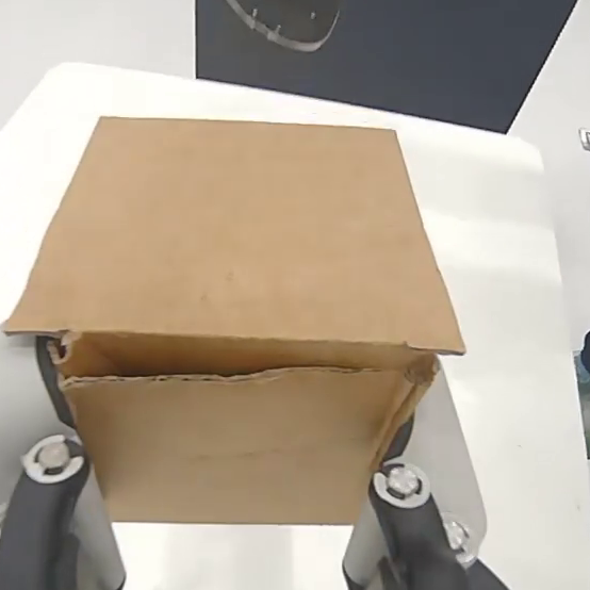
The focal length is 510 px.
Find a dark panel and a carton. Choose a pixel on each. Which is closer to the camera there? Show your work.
Dark panel: pixel (377, 1), depth ≈ 98.0 cm
Carton: pixel (236, 236), depth ≈ 10.9 cm
Comparison: 10.9 < 98.0
Closer to the camera: carton
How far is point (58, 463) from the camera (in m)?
0.083
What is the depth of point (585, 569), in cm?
33.2
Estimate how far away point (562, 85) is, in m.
1.979
